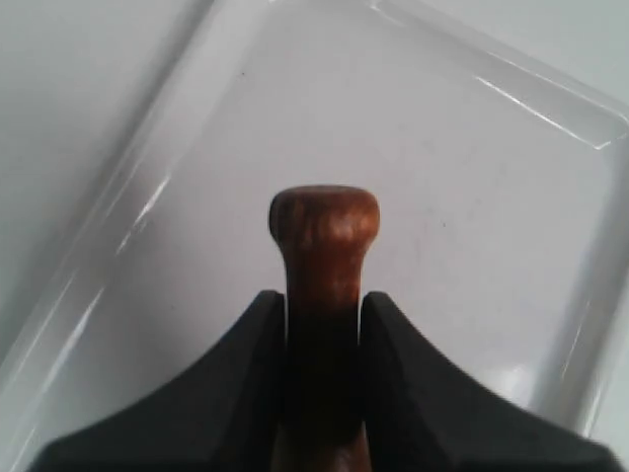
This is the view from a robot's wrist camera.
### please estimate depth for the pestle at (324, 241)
The pestle at (324, 241) has a depth from the camera of 102 mm.

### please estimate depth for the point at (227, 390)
The point at (227, 390) has a depth from the camera of 74 mm.

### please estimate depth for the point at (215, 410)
The point at (215, 410) has a depth from the camera of 67 mm.

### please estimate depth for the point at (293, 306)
The point at (293, 306) has a depth from the camera of 108 mm.

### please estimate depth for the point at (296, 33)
The point at (296, 33) has a depth from the camera of 211 mm.

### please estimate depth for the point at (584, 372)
The point at (584, 372) has a depth from the camera of 203 mm.

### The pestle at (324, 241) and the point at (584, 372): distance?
Measured point to point, the pestle at (324, 241) and the point at (584, 372) are 155 mm apart.

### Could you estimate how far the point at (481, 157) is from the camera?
The camera is separated from the point at (481, 157) by 211 mm.

